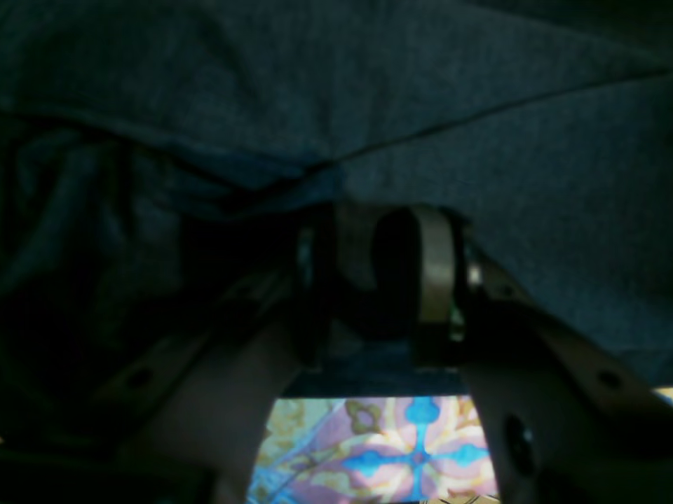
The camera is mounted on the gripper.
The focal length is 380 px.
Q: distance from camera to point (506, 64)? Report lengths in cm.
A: Estimated at 11.1 centimeters.
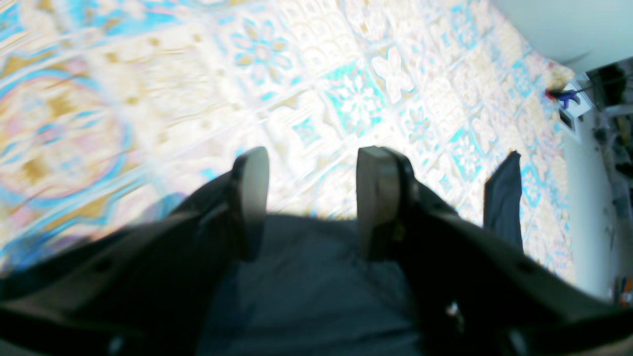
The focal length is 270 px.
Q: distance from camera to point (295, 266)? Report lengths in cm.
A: Estimated at 22.6 centimeters.
